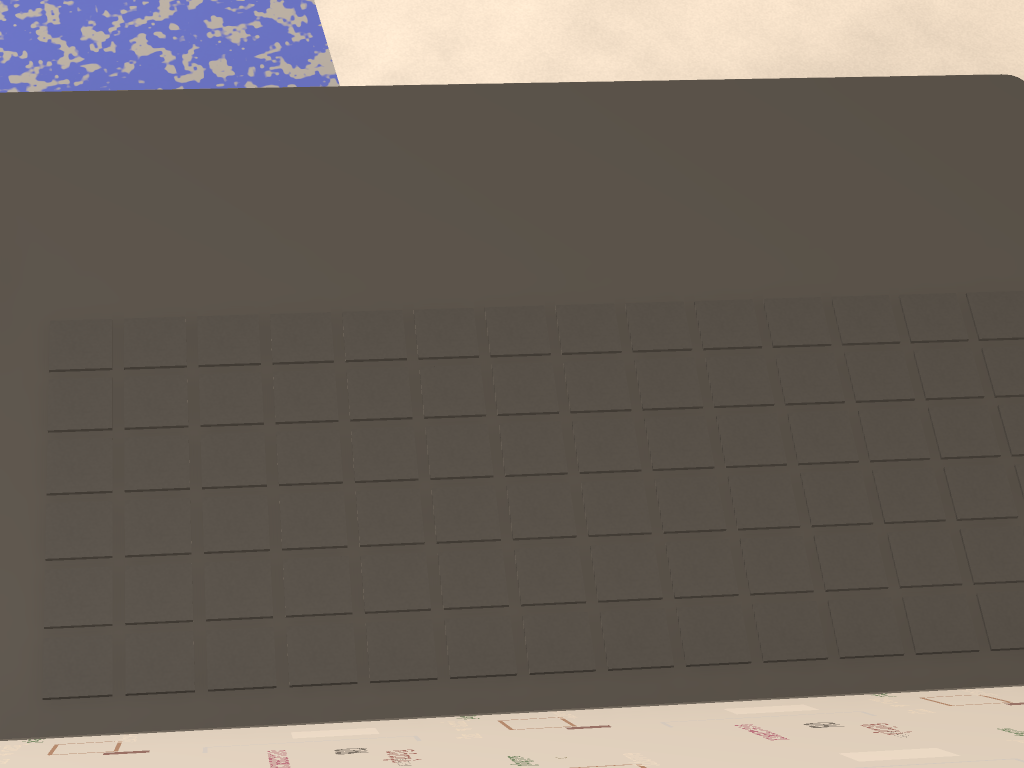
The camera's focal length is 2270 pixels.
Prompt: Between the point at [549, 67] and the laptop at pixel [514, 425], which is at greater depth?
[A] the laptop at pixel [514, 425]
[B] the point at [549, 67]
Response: B

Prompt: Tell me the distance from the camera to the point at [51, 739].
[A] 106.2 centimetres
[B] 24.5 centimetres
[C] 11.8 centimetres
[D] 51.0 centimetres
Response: D

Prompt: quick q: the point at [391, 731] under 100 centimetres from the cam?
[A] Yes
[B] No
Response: A

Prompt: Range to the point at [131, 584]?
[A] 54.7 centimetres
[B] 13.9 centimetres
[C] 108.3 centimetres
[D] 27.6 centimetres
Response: A

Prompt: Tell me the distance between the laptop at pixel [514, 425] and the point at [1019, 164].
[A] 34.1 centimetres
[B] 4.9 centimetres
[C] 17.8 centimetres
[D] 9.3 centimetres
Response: C

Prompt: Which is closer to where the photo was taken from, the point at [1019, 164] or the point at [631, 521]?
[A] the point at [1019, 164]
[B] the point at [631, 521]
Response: B

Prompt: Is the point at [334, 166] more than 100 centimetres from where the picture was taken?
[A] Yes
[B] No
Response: B

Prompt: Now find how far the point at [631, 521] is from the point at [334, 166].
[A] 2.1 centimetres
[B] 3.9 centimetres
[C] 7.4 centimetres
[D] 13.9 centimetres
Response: D

